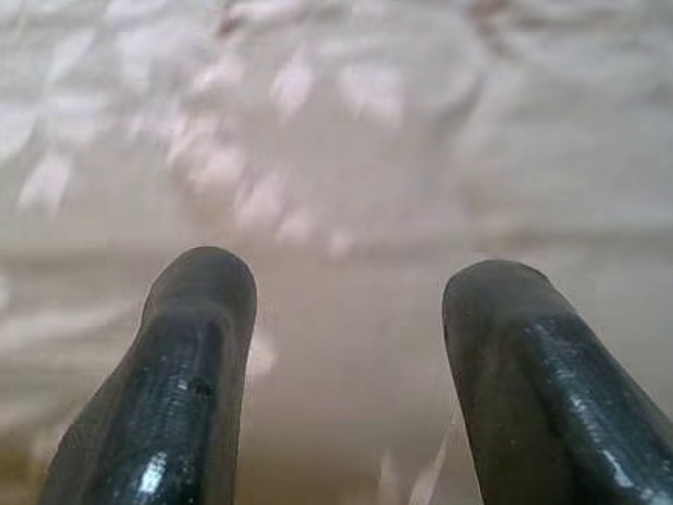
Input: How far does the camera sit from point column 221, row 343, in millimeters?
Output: 69
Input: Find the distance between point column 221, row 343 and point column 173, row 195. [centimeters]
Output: 24.7
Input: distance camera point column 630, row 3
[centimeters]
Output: 35.1
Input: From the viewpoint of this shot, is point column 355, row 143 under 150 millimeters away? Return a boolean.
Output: false
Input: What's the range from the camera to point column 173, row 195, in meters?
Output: 0.303
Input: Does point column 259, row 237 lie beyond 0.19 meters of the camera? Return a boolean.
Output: true
